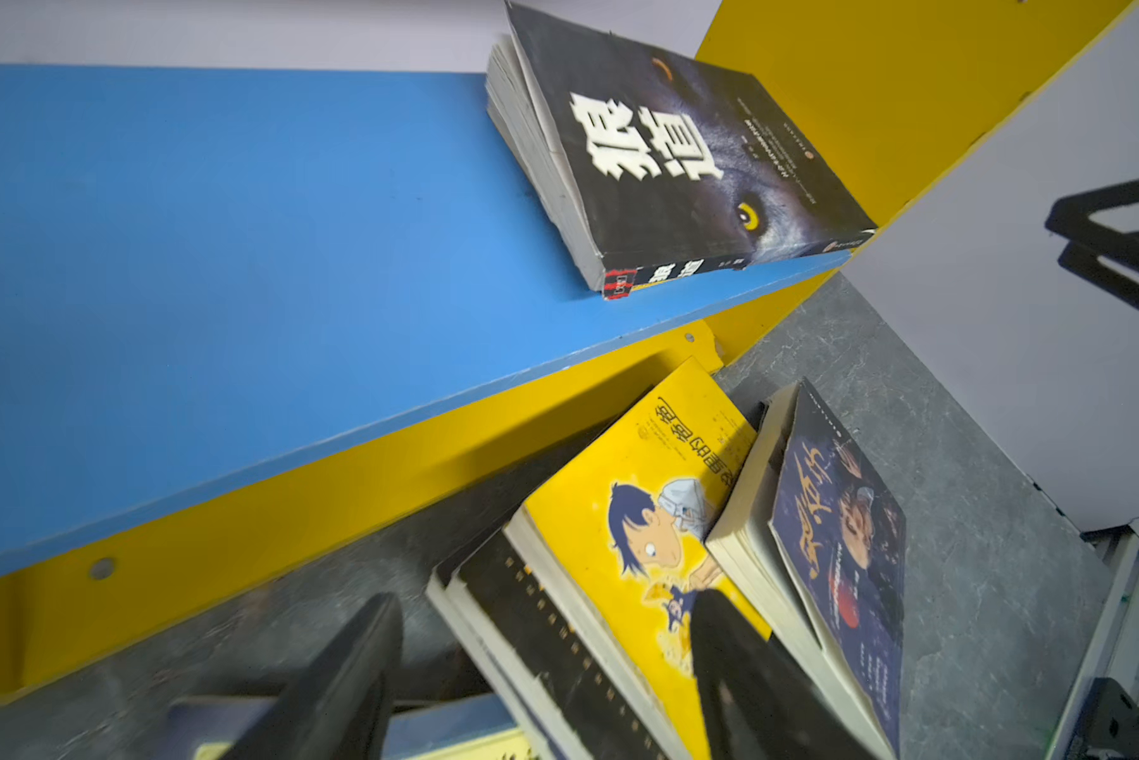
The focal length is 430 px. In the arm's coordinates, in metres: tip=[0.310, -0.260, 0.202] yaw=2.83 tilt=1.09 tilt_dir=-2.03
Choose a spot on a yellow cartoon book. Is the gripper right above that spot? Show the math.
Yellow cartoon book: pixel (562, 605)
Where the gripper would land: (445, 665)
Error right in the image ~ 0.047 m
Error up in the image ~ 0.020 m
Image right, in the arm's axes = (cos(yaw), sin(yaw)) = (cos(2.83), sin(2.83)) = (-0.952, 0.307)
Image up, in the arm's axes = (-sin(yaw), cos(yaw)) = (-0.307, -0.952)
Move = error right * image right + error up * image up = 0.047 * (-0.952, 0.307) + 0.020 * (-0.307, -0.952) = (-0.051, -0.005) m
Target = tip + move = (0.310, -0.260) + (-0.051, -0.005) = (0.259, -0.265) m
Length of the move = sqrt((-0.051)**2 + (-0.005)**2) = 0.051 m
Lined up (within 0.02 m)? 0.051 >= 0.02, so no
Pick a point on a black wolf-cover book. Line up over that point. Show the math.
Black wolf-cover book: pixel (706, 183)
Where the gripper would land: (445, 665)
Error right in the image ~ 0.100 m
Error up in the image ~ 0.199 m
Image right, in the arm's axes = (cos(yaw), sin(yaw)) = (cos(2.83), sin(2.83)) = (-0.952, 0.307)
Image up, in the arm's axes = (-sin(yaw), cos(yaw)) = (-0.307, -0.952)
Move = error right * image right + error up * image up = 0.100 * (-0.952, 0.307) + 0.199 * (-0.307, -0.952) = (-0.156, -0.159) m
Target = tip + move = (0.310, -0.260) + (-0.156, -0.159) = (0.154, -0.419) m
Length of the move = sqrt((-0.156)**2 + (-0.159)**2) = 0.223 m
Lined up before the move (within 0.02 m)? 0.223 >= 0.02, so no
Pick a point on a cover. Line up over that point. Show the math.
Cover: pixel (837, 515)
Where the gripper would land: (445, 665)
Error right in the image ~ 0.266 m
Error up in the image ~ 0.082 m
Image right, in the arm's axes = (cos(yaw), sin(yaw)) = (cos(2.83), sin(2.83)) = (-0.952, 0.307)
Image up, in the arm's axes = (-sin(yaw), cos(yaw)) = (-0.307, -0.952)
Move = error right * image right + error up * image up = 0.266 * (-0.952, 0.307) + 0.082 * (-0.307, -0.952) = (-0.278, 0.004) m
Target = tip + move = (0.310, -0.260) + (-0.278, 0.004) = (0.032, -0.256) m
Length of the move = sqrt((-0.278)**2 + 0.004**2) = 0.278 m
Lined up before the move (within 0.02 m)? 0.278 >= 0.02, so no
